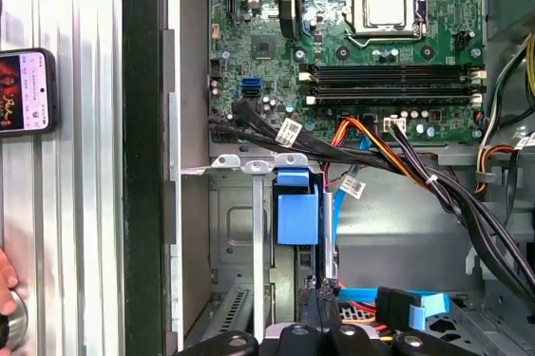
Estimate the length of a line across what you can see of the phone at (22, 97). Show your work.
Physical size: about 7.7 cm
Endpoints: (20, 50), (24, 133)
Size in the image = sqrt((24 - 20)^2 + (133 - 50)^2) = 83 px
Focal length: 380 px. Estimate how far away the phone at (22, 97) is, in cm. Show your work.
Depth = focal length * physical size / size in the image = 380 * 7.7 / 83 = 35.3 cm
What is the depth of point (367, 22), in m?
0.33
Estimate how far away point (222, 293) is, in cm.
34.9
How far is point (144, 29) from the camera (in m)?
0.18
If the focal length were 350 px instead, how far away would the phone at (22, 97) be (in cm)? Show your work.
Depth = focal length * physical size / size in the image = 350 * 7.7 / 83 = 32.5 cm
